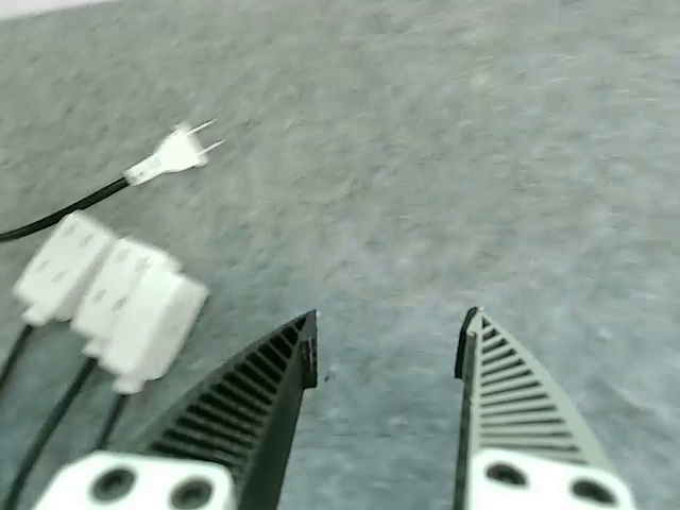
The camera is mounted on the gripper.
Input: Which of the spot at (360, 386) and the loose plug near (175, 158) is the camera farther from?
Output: loose plug near (175, 158)
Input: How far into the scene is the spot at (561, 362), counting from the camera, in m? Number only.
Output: 0.210
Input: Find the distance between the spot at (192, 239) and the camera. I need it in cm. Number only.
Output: 25.4
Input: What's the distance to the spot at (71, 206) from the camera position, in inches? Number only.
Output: 10.5
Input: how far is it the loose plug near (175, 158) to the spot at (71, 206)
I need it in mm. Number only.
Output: 65
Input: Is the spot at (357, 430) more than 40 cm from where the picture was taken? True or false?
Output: false
